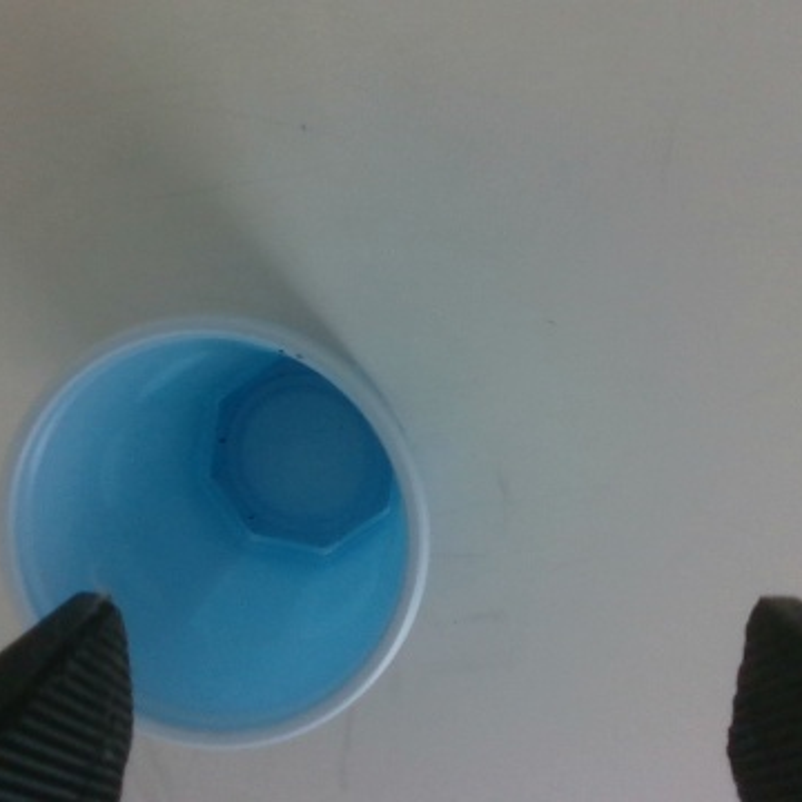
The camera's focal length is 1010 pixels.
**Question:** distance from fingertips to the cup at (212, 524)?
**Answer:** 5.0 inches

